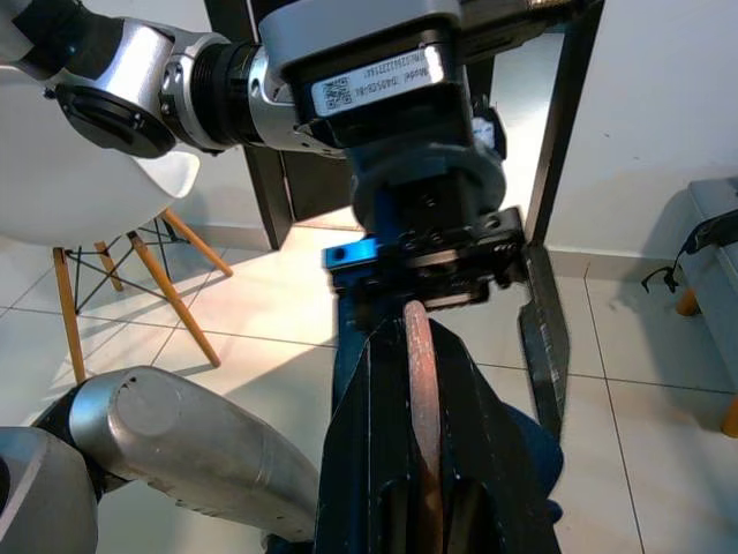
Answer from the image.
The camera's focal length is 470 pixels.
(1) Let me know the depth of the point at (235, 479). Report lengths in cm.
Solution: Around 42.1cm.
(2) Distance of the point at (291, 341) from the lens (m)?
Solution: Depth: 1.167m.
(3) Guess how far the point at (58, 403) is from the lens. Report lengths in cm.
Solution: About 37.2cm.
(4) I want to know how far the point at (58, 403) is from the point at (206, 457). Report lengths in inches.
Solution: I get 4.9in.
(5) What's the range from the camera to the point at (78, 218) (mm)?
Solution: Somewhere near 878mm.
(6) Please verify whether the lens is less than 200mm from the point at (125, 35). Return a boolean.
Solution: false
